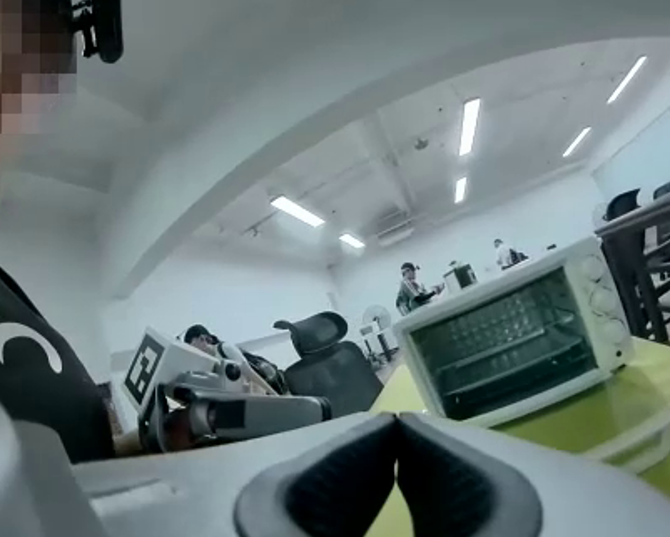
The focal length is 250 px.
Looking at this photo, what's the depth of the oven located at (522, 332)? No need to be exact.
Maybe 0.38 meters.
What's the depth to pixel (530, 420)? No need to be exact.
Looks like 0.32 meters.
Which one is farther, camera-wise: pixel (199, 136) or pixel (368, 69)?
Pixel (199, 136) is the farther one.
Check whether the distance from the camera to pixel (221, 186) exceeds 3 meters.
No
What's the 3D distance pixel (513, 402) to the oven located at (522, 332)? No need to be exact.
0.14 meters or so.
